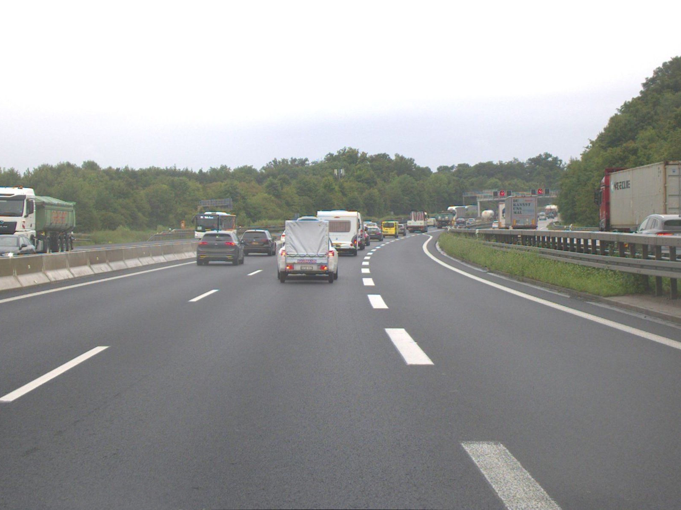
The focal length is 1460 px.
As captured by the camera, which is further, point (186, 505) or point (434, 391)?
point (434, 391)

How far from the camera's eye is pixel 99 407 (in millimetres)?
12480

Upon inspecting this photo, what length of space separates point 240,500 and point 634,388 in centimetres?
687

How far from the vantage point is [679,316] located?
25511mm

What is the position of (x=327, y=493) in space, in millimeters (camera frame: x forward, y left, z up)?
(8562, 77, -1392)

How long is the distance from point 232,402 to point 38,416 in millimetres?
1739

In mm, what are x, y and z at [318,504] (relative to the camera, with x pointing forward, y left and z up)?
(8107, 123, -1380)

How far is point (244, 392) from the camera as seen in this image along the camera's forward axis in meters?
13.7

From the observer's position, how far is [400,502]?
818 cm

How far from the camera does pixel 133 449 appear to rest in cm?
1019

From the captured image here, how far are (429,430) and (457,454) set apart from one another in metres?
1.15

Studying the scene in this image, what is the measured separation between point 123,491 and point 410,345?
1101 cm

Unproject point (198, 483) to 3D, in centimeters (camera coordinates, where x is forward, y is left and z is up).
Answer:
(878, 86, -137)

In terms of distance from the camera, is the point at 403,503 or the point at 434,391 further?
the point at 434,391

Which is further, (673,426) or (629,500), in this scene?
(673,426)

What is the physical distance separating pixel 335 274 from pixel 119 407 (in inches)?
1123

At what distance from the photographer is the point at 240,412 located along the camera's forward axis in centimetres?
1208

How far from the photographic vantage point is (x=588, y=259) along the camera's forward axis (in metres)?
39.3

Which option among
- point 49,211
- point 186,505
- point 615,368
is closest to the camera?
point 186,505

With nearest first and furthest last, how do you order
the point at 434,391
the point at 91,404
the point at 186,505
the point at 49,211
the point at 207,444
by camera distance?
the point at 186,505 → the point at 207,444 → the point at 91,404 → the point at 434,391 → the point at 49,211

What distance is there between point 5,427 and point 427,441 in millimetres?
3269

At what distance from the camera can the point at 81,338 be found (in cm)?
2001

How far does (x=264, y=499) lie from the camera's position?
8.31 meters
